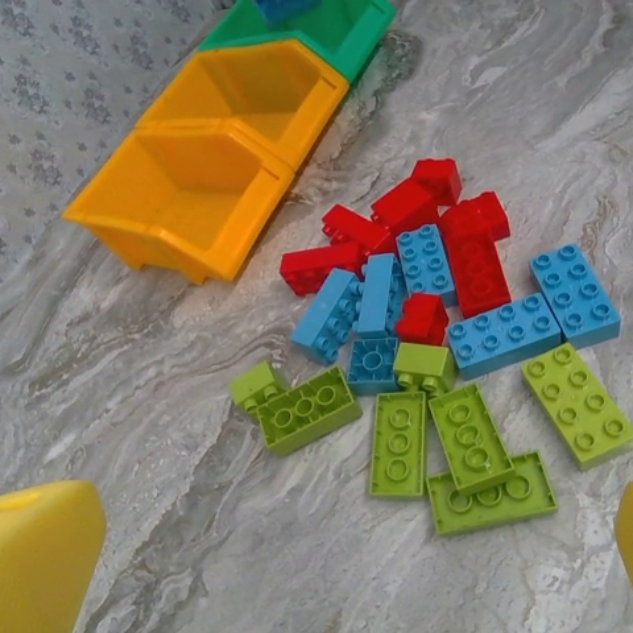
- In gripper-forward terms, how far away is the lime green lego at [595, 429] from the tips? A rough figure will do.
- 15 centimeters
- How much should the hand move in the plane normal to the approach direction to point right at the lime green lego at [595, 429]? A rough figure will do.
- right by 12 centimeters, then down by 10 centimeters
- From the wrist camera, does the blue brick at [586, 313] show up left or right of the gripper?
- right
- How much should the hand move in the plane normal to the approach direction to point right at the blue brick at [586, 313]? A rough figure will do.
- right by 14 centimeters, then down by 6 centimeters
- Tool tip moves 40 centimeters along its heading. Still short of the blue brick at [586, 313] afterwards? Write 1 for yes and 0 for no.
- 0
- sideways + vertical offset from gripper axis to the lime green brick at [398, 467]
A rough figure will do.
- right by 3 centimeters, then down by 14 centimeters
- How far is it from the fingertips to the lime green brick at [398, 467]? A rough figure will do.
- 22 centimeters
